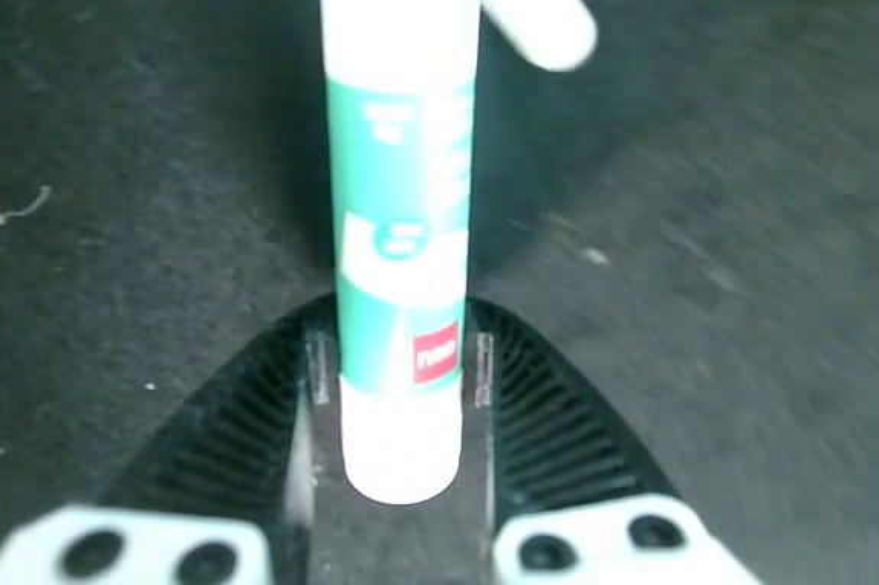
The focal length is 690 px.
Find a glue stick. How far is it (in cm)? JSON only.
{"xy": [399, 23], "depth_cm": 10.0}
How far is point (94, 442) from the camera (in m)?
0.149
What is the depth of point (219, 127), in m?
0.125
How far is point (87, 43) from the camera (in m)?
0.118
